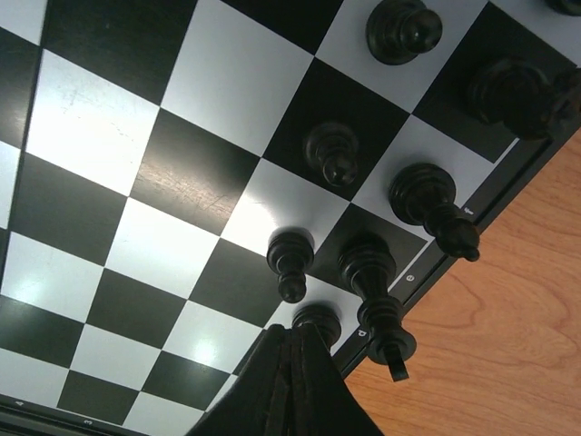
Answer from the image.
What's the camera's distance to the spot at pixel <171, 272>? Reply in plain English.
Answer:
That's 0.127 m.
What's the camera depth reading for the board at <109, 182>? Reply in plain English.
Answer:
Depth: 0.110 m.
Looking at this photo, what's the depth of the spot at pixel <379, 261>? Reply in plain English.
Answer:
Looks like 0.116 m.
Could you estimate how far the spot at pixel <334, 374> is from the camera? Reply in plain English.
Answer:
Maybe 0.065 m.
